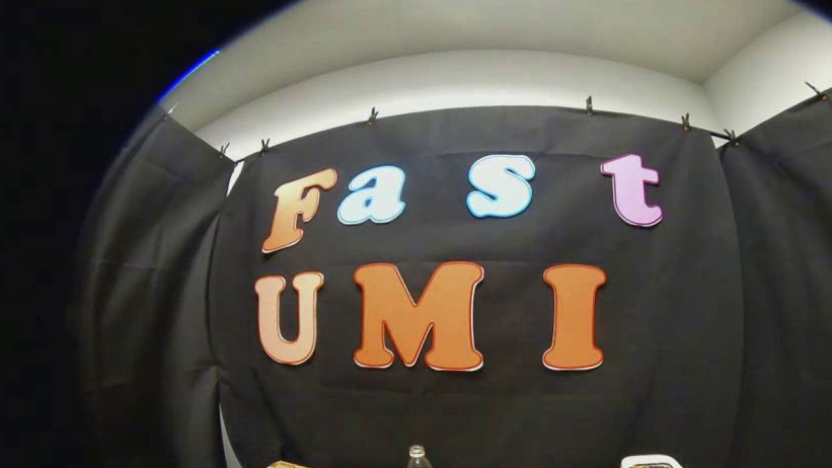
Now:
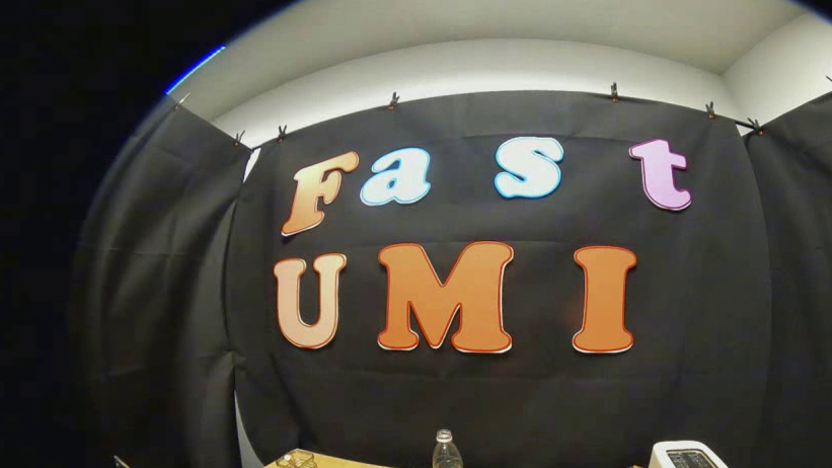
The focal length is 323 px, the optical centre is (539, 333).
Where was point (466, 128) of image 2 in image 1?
[442, 145]
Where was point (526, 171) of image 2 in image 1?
[497, 190]
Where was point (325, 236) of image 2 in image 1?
[304, 254]
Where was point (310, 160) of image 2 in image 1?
[290, 176]
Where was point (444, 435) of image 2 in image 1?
[417, 450]
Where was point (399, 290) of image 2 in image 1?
[374, 309]
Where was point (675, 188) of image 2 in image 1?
[646, 204]
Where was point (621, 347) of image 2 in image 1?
[591, 365]
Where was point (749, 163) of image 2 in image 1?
[723, 176]
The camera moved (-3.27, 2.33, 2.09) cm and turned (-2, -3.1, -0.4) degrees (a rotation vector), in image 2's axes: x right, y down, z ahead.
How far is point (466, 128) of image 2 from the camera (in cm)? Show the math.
Match in image 1: (442, 145)
Lens distortion: too large to triangulate
Depth by eye ≈ 79.6 cm
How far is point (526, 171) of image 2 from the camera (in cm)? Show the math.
Match in image 1: (497, 190)
Lens distortion: too large to triangulate
Depth by eye ≈ 80.8 cm
